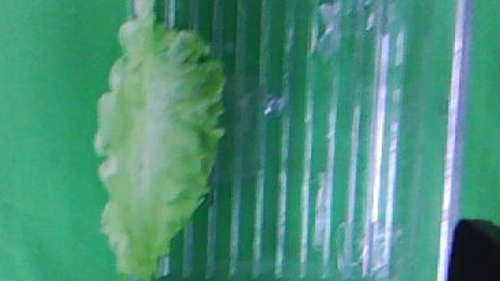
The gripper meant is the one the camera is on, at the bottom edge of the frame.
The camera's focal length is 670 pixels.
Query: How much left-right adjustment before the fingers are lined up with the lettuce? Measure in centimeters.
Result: left: 1.7
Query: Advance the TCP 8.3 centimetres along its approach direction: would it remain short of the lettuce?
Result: yes
